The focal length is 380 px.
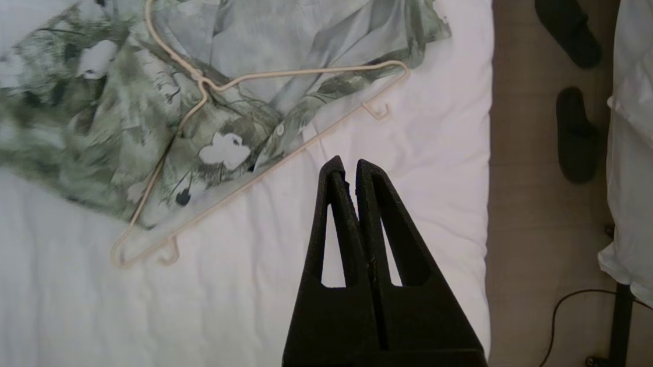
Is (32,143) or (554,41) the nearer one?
(32,143)

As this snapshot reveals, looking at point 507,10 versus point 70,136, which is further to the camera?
point 507,10

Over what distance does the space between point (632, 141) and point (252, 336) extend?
799mm

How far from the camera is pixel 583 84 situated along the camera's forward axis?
1063 millimetres

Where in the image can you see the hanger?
[253,150]

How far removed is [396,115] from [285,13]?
0.167 metres

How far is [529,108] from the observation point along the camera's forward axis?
1070 millimetres

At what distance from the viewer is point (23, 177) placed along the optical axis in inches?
15.26

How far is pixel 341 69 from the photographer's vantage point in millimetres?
422

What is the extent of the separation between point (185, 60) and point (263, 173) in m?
0.145

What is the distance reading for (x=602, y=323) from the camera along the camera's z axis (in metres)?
1.128

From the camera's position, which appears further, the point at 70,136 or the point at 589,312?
the point at 589,312

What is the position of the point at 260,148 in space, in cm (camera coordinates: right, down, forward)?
(-7.0, -3.7, 39.9)

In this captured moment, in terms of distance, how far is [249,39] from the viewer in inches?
15.44

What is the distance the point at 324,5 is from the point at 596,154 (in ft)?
3.371

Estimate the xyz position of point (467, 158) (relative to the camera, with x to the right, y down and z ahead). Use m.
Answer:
(0.177, -0.032, 0.470)

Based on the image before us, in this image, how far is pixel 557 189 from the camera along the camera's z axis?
1.107 m

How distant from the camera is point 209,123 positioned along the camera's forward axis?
0.382 m
